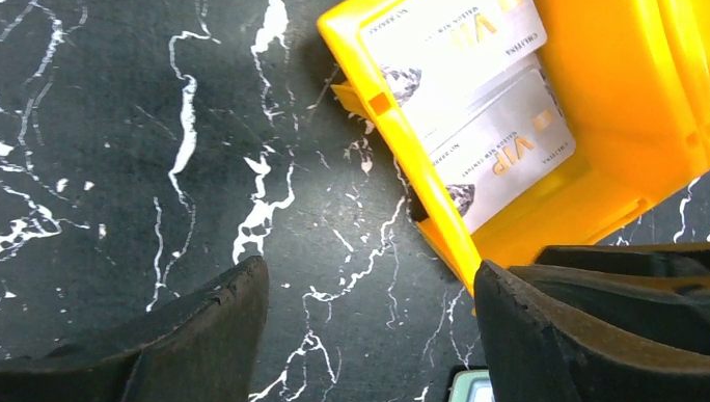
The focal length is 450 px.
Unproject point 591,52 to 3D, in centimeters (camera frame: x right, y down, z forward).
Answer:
(11.1, -7.0, 20.6)

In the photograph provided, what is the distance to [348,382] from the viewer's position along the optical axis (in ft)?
0.928

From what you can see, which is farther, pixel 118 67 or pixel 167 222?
pixel 167 222

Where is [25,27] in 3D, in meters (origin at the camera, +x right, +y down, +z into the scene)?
(-0.144, -0.076, 0.203)

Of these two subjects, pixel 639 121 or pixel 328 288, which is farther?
pixel 328 288

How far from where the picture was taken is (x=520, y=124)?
24.6 cm

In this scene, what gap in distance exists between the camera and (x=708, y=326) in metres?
0.129

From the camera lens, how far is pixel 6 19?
0.660 ft

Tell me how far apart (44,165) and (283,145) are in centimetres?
11.3

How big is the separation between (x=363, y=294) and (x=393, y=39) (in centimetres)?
14.4

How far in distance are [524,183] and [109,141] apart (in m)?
0.220

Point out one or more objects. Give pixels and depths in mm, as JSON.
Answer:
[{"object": "cards", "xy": [504, 149], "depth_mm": 248}, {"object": "orange tray", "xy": [620, 91], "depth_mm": 204}]

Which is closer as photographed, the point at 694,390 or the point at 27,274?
the point at 694,390

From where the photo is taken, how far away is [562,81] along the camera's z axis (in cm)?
23.7

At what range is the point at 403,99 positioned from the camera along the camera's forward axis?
0.702 ft

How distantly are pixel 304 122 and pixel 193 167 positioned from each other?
0.061m

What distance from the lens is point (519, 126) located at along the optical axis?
0.807ft

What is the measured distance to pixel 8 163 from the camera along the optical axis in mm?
217
